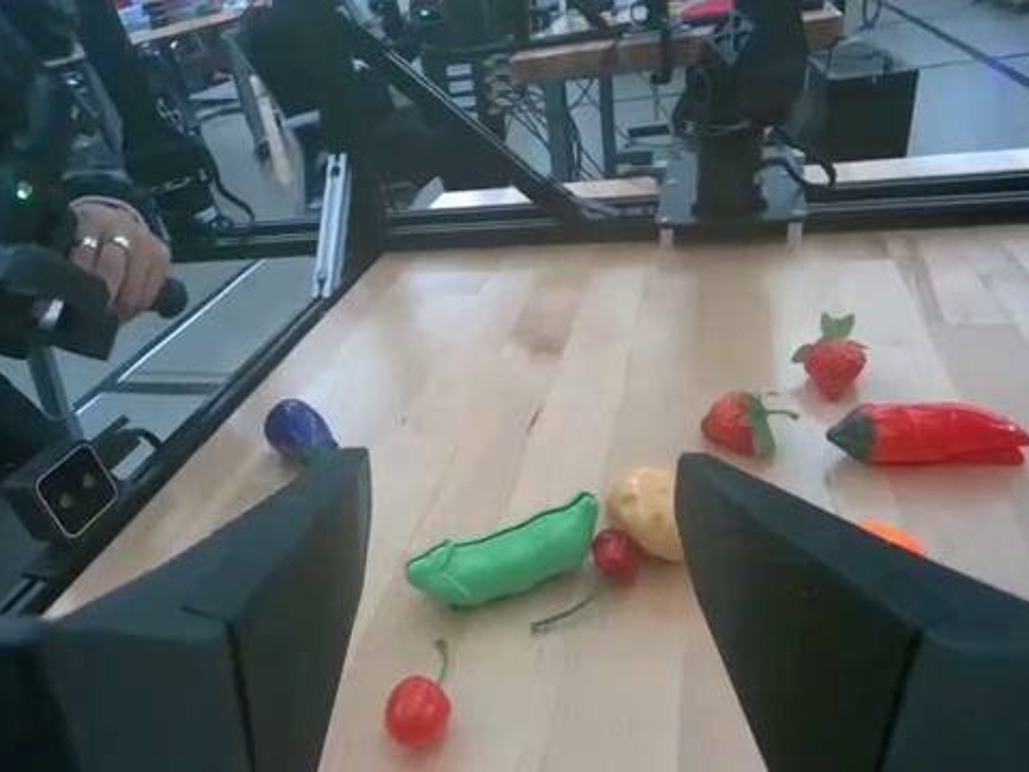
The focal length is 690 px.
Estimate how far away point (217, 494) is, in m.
0.439
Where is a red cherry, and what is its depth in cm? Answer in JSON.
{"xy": [421, 706], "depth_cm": 26.7}
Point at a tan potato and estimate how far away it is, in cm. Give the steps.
Position in the image: (639, 502)
Endpoints: (637, 468), (646, 551)
Apparent span = √((646 - 637)² + (551 - 468)²) = 83 px
Real span ≈ 4.0 cm
Distance from the camera = focal length × real span / apparent span = 690 × 4.0 / 83 = 33.3 cm
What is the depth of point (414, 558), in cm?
32.6
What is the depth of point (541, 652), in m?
0.299
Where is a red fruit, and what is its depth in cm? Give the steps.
Position in the image: (734, 425)
Endpoints: (712, 408), (772, 436)
Apparent span = √((772 - 712)² + (436 - 408)²) = 66 px
Real span ≈ 3.4 cm
Distance from the camera = focal length × real span / apparent span = 690 × 3.4 / 66 = 35.5 cm
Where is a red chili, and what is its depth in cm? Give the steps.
Position in the image: (901, 432)
Endpoints: (930, 404), (930, 462)
Apparent span = 462 - 404 = 58 px
Real span ≈ 2.9 cm
Distance from the camera = focal length × real span / apparent span = 690 × 2.9 / 58 = 34.5 cm
